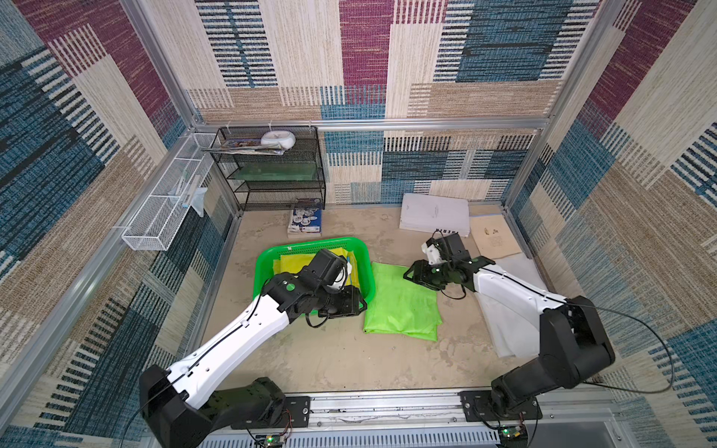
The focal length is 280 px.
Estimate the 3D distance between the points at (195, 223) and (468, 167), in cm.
103.6
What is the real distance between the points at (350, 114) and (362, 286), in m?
0.582
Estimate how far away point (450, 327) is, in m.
0.897
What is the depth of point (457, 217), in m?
1.131
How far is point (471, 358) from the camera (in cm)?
84.2
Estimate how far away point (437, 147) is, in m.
1.063
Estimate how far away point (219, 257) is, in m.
1.127
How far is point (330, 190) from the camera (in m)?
1.200
